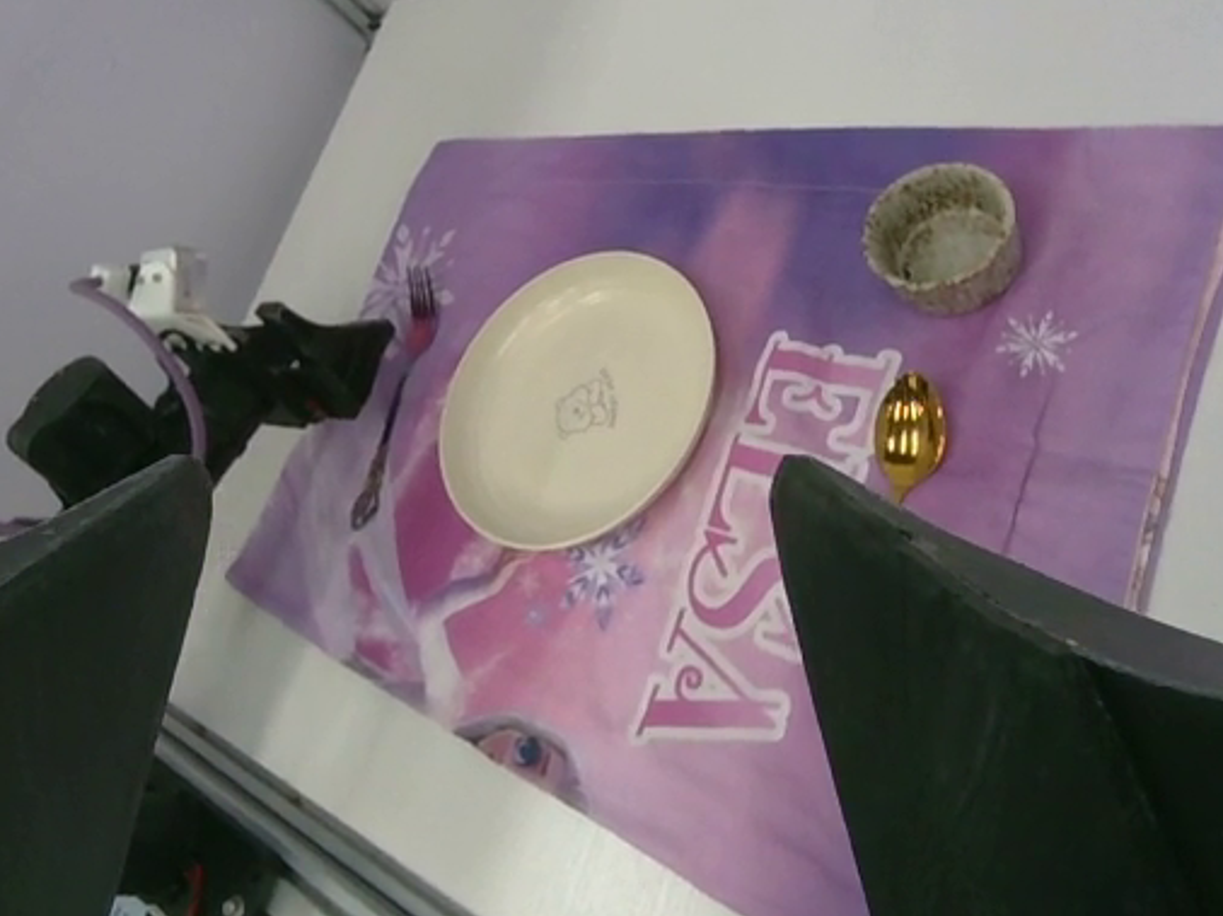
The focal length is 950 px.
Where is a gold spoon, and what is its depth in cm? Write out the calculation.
Pixel: (912, 421)
Opposite edges: (911, 373), (911, 489)
Span in the image = 489 - 373 = 116 px
Physical span ~ 5.6 cm
Depth = focal length * physical span / span in the image = 950 * 5.6 / 116 = 45.9 cm
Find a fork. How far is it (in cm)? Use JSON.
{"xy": [419, 279], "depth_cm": 76.3}
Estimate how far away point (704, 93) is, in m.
0.66
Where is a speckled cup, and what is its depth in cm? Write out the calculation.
Pixel: (939, 235)
Opposite edges: (931, 168), (951, 311)
Span in the image = sqrt((951 - 931)**2 + (311 - 168)**2) = 144 px
Physical span ~ 7.7 cm
Depth = focal length * physical span / span in the image = 950 * 7.7 / 144 = 50.8 cm
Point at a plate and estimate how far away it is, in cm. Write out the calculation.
Pixel: (578, 392)
Opposite edges: (463, 516), (692, 287)
Span in the image = sqrt((692 - 463)**2 + (516 - 287)**2) = 324 px
Physical span ~ 20.3 cm
Depth = focal length * physical span / span in the image = 950 * 20.3 / 324 = 59.5 cm
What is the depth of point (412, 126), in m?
0.87
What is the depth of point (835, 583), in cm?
12.4
